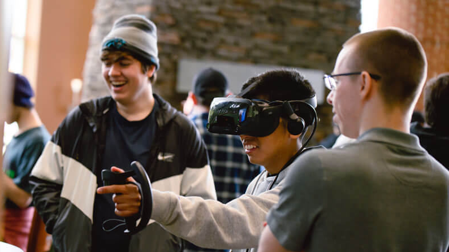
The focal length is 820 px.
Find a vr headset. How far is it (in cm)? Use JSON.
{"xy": [259, 116], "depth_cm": 237.1}
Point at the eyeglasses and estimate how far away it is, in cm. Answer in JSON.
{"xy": [333, 81], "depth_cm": 206.9}
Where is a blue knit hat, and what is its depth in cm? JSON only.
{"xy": [133, 38], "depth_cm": 321.2}
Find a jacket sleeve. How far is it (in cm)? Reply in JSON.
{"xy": [215, 218], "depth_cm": 228.7}
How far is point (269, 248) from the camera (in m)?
1.958
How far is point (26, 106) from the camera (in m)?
4.009
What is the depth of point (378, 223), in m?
1.865
